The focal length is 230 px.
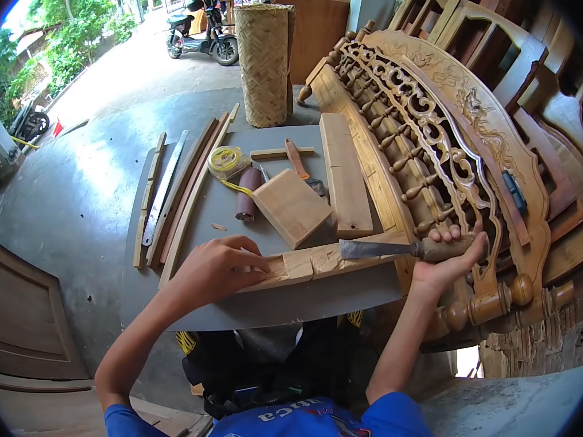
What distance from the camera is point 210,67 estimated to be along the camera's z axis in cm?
204.6

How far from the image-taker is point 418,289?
24.9cm

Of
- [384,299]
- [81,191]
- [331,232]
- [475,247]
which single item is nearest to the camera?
[475,247]

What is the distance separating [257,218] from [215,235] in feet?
0.241

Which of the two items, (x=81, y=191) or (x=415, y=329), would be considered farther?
(x=81, y=191)

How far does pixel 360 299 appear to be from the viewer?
0.308 m

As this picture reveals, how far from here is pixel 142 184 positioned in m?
0.380

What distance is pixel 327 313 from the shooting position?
0.977ft

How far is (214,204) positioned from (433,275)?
1.166 ft

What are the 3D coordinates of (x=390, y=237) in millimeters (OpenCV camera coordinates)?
(148, 28, 311)

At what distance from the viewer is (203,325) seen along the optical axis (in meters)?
0.274

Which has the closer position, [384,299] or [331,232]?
[384,299]

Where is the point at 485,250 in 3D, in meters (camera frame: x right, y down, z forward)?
(0.252, 0.039, 0.206)

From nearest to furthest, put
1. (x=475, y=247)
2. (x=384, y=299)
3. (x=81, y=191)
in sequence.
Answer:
(x=475, y=247), (x=384, y=299), (x=81, y=191)

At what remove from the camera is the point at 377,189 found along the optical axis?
67.2 cm

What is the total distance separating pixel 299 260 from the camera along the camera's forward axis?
29.5 cm

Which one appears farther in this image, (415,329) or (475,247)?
(415,329)

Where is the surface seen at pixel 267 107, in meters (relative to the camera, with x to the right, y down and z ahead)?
(-0.124, -0.588, 1.081)

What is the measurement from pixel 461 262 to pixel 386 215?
421 millimetres

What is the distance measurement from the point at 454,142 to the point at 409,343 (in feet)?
1.765

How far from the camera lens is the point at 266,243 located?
1.129 ft

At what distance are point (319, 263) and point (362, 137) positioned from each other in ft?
2.056

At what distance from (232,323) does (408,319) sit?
24.7cm
